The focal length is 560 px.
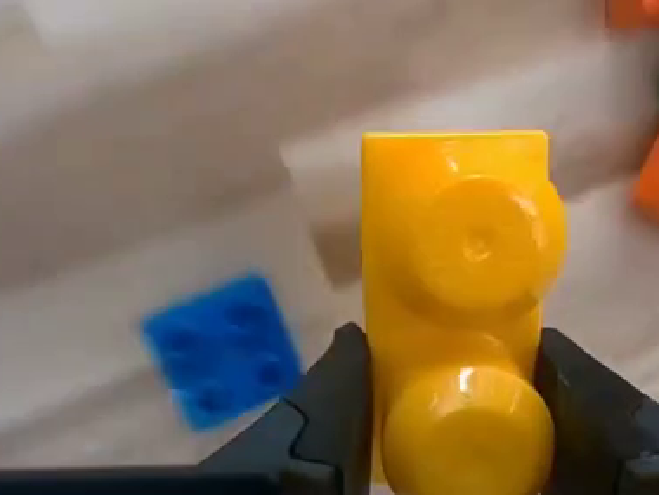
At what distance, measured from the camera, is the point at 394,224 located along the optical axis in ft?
0.275

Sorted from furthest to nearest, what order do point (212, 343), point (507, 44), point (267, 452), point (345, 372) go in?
point (507, 44), point (212, 343), point (345, 372), point (267, 452)

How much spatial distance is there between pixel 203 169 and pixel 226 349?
0.167 feet

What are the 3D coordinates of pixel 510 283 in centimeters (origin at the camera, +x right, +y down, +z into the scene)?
(2.6, 0.5, 7.8)

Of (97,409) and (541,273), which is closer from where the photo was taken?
(541,273)

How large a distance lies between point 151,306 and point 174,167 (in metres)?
0.039

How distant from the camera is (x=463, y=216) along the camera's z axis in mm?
78

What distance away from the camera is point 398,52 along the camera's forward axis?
6.53 inches

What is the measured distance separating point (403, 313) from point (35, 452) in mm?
125

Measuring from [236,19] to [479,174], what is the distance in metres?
0.106

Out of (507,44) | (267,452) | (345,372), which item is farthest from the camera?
(507,44)

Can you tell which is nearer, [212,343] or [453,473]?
[453,473]

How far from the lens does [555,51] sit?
0.171 m

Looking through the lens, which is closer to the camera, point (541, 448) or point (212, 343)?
point (541, 448)

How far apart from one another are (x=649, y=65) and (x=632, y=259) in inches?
2.54

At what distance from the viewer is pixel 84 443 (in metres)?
0.161

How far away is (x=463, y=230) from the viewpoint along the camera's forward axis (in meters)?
0.078

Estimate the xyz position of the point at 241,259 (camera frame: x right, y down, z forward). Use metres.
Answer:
(-0.024, 0.003, 0.163)

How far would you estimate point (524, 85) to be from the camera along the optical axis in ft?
0.559

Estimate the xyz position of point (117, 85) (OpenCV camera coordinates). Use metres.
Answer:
(-0.056, -0.043, 0.158)

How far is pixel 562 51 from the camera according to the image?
0.172 m

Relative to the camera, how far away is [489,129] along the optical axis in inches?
6.68
